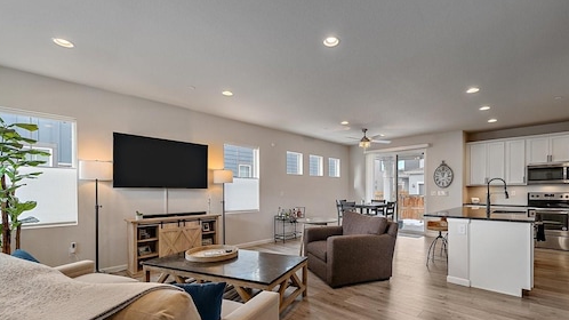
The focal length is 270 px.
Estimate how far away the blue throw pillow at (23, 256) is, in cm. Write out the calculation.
Edge pixels: (11, 253), (39, 261)
True size ≈ 18.6 cm
Size in pixels = √((39 − 11)² + (261 − 253)²) = 29 px
Depth = focal length × true size ÷ size in pixels = 270 × 18.6 ÷ 29 = 173.2 cm
